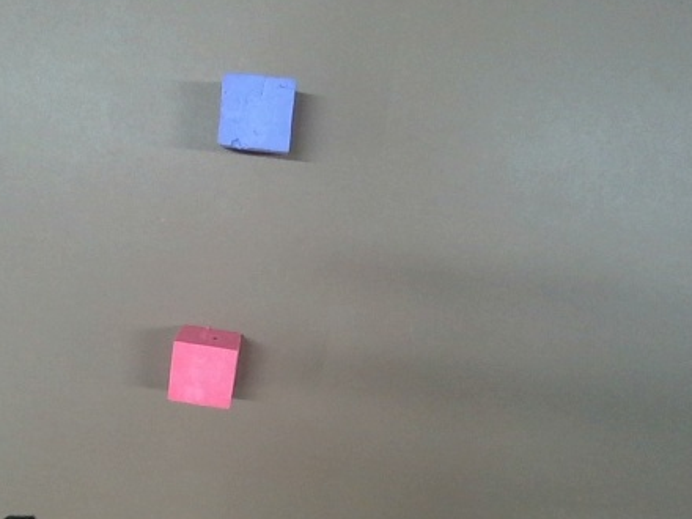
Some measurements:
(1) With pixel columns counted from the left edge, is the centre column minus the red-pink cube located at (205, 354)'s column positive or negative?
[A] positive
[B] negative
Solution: [A] positive
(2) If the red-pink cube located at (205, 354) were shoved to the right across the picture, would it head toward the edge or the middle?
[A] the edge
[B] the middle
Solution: [B] the middle
